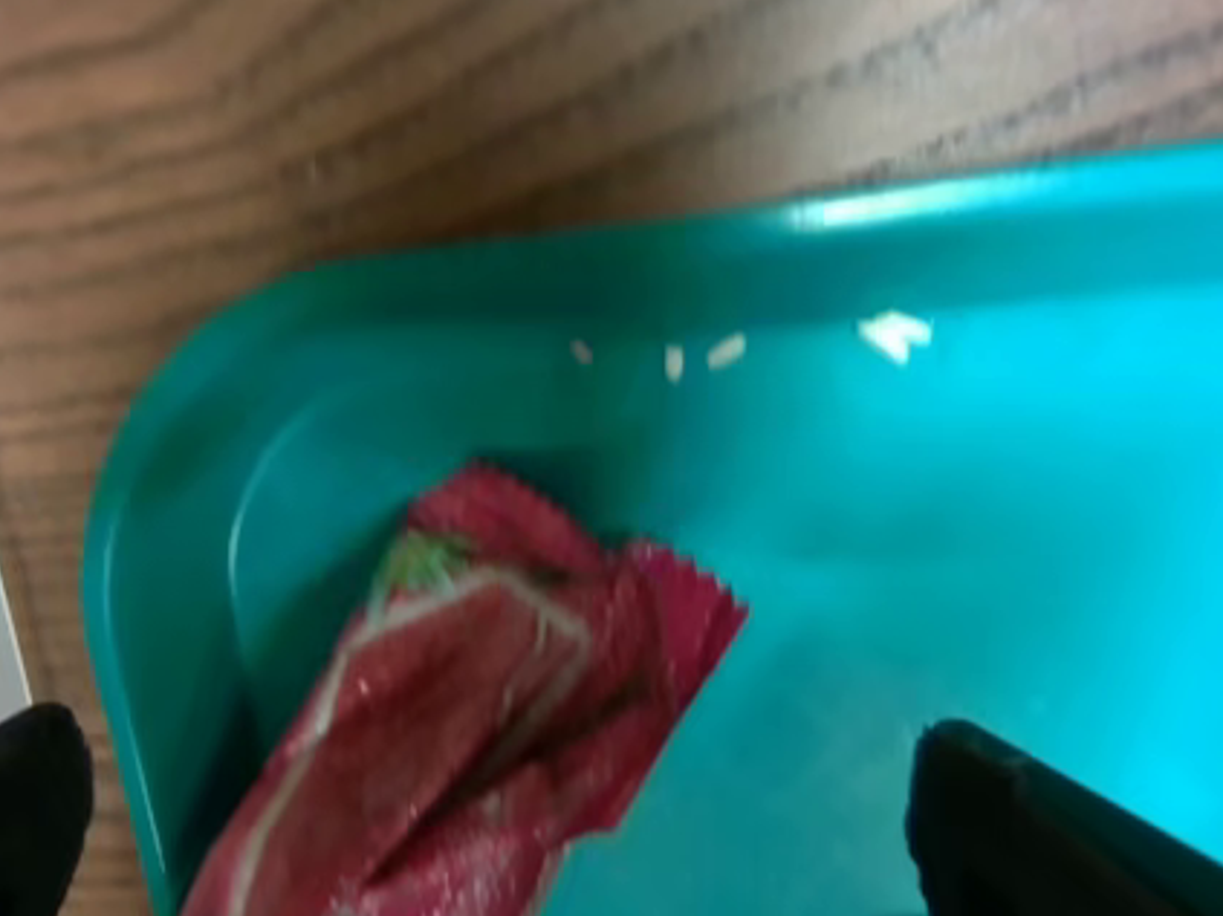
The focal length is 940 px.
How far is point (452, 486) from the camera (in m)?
0.125
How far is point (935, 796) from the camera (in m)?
0.091
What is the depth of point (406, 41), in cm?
11.8
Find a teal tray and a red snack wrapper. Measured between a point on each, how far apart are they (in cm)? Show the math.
Teal tray: pixel (1056, 518), depth ≈ 11.4 cm
Red snack wrapper: pixel (536, 642), depth ≈ 11.5 cm
Offset across the image ≈ 6.5 cm
Depth offset = 11.5 - 11.4 = 0.1 cm
Distance = √(offset across the image² + depth offset²) = √(6.5² + 0.1²) = 6.5 cm
